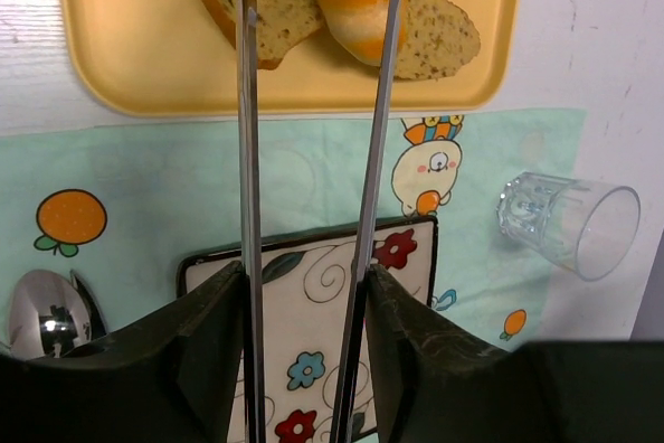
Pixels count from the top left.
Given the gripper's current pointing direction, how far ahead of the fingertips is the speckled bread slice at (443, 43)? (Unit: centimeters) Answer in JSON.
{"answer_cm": 20.3}

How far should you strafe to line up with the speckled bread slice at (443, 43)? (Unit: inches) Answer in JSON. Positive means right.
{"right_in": 3.4}

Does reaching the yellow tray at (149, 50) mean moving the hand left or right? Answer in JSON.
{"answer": "left"}

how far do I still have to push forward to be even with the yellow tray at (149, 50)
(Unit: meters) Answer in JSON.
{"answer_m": 0.142}

